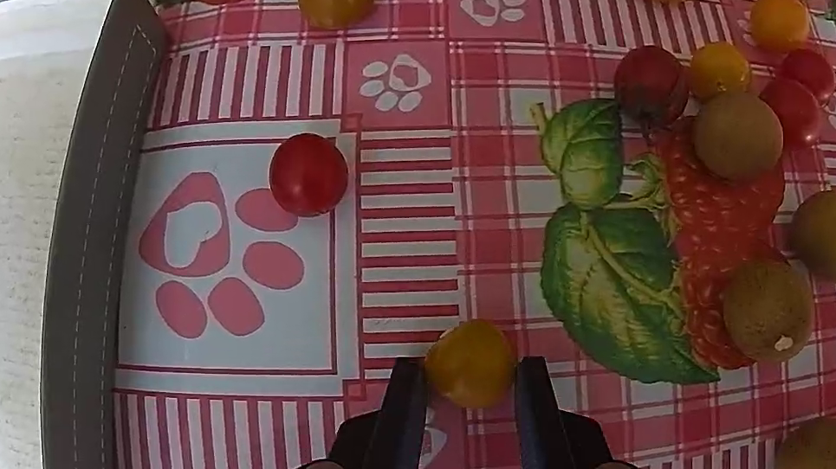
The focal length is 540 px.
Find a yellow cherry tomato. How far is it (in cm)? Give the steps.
Position in the image: (471, 362)
Opposite edges: (442, 334), (504, 396)
Span in pixels = √((504 − 442)² + (396 − 334)²) = 88 px
Actual span ≈ 2.1 cm
Depth = focal length × actual span ÷ span in pixels = 540 × 2.1 ÷ 88 = 12.9 cm
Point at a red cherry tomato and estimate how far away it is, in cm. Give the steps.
Position in the image: (307, 174)
Opposite edges: (308, 133), (308, 215)
Span in pixels = 215 − 133 = 82 px
Actual span ≈ 2.0 cm
Depth = focal length × actual span ÷ span in pixels = 540 × 2.0 ÷ 82 = 13.2 cm
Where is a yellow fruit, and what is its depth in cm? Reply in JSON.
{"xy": [779, 22], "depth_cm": 14.6}
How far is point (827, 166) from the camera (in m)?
0.15
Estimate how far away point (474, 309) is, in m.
0.13
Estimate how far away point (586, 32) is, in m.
0.15
